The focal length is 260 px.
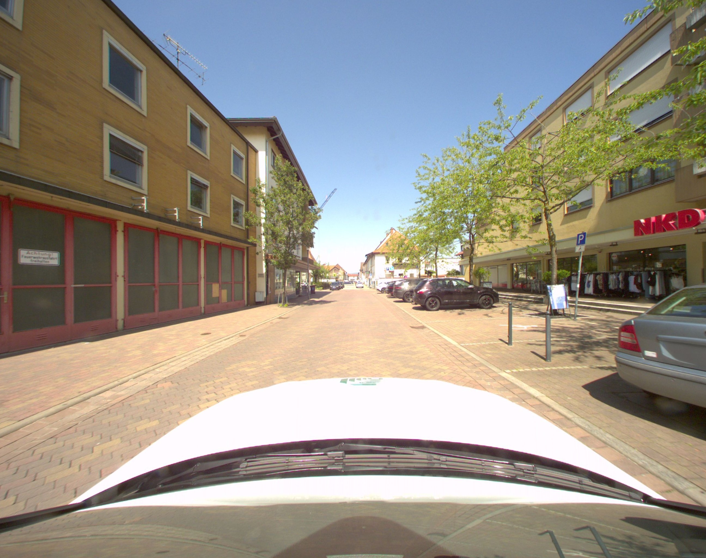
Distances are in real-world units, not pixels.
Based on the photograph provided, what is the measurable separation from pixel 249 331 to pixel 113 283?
14.2 ft

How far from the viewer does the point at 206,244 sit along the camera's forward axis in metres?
12.5

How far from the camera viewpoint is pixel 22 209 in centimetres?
618

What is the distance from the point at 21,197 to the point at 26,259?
1422 millimetres

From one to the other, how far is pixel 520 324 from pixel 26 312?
13.2m

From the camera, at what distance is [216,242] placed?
43.3 ft

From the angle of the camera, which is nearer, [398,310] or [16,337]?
[16,337]

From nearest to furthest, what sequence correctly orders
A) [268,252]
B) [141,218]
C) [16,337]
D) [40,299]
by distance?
[16,337] < [40,299] < [141,218] < [268,252]

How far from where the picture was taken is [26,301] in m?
6.19

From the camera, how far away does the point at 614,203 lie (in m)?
13.5

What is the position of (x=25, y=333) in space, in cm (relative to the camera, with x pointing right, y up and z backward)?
(-774, -128, -615)

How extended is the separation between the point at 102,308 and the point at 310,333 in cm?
625

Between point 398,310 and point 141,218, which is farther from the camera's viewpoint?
point 398,310

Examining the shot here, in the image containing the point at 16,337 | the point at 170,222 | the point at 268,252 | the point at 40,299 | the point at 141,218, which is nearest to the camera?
the point at 16,337

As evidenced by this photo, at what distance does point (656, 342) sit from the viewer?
2629 mm

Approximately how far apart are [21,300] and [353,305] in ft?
41.3

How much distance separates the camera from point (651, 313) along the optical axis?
116 inches

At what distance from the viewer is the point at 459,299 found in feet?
42.6

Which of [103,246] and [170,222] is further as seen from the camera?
[170,222]

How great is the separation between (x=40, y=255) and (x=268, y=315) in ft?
24.2

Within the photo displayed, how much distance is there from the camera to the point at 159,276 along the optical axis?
9.81 m

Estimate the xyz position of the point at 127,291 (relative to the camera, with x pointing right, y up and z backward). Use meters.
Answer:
(-7.52, -0.45, -8.60)

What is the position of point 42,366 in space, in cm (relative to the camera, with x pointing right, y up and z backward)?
(-590, -164, -495)
